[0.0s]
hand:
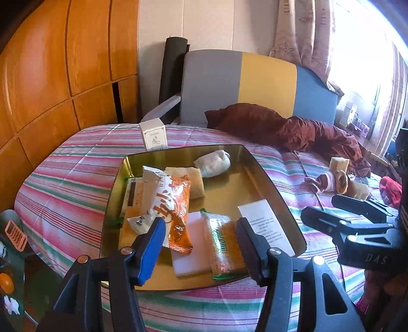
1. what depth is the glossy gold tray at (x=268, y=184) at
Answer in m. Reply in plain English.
The range from the camera to the glossy gold tray at (x=268, y=184) is 0.267 m.
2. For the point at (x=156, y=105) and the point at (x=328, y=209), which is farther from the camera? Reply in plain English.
Of the point at (x=156, y=105) and the point at (x=328, y=209), the one sitting further away is the point at (x=156, y=105).
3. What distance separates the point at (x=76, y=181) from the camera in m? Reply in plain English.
From the look of it, the point at (x=76, y=181) is 0.318 m from the camera.
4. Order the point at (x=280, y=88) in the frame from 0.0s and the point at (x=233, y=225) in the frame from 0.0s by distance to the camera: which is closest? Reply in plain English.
Of the point at (x=280, y=88) in the frame from 0.0s and the point at (x=233, y=225) in the frame from 0.0s, nearest the camera position is the point at (x=233, y=225) in the frame from 0.0s.
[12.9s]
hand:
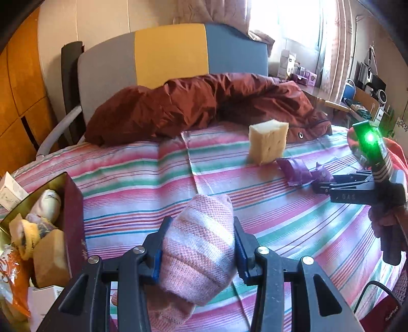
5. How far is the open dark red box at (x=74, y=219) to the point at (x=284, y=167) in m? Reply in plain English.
The distance of the open dark red box at (x=74, y=219) from the point at (x=284, y=167) is about 0.325 m.
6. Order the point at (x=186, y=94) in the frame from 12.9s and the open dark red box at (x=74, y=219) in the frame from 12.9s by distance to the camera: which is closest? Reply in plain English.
The nearer to the camera, of the point at (x=186, y=94) in the frame from 12.9s and the open dark red box at (x=74, y=219) in the frame from 12.9s, is the open dark red box at (x=74, y=219) in the frame from 12.9s.
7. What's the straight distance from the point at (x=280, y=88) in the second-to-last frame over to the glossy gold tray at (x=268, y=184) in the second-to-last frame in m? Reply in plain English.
As the crow flies, the point at (x=280, y=88) in the second-to-last frame to the glossy gold tray at (x=268, y=184) in the second-to-last frame is 0.863 m.
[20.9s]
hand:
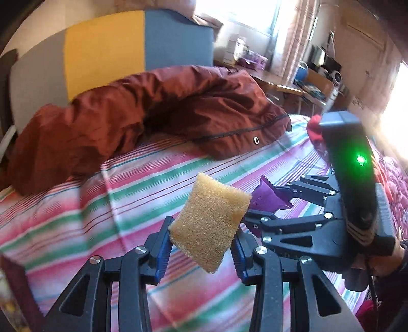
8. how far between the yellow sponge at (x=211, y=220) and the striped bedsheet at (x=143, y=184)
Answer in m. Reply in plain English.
Measured in 3D, the distance from the yellow sponge at (x=211, y=220) to the striped bedsheet at (x=143, y=184) is 0.140 m.
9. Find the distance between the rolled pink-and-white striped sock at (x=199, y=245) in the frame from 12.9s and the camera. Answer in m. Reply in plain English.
The camera is separated from the rolled pink-and-white striped sock at (x=199, y=245) in the frame from 12.9s by 0.082 m.
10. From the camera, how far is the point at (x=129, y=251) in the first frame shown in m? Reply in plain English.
The photo places the point at (x=129, y=251) in the first frame shown at a depth of 0.073 m.
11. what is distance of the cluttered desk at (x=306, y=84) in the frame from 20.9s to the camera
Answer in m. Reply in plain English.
In camera coordinates, the cluttered desk at (x=306, y=84) in the frame from 20.9s has a depth of 1.182 m.
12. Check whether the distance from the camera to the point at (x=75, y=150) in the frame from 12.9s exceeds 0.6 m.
no
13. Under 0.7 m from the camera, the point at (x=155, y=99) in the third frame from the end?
no
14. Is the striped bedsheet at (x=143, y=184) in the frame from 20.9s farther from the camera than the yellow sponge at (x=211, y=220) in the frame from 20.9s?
yes
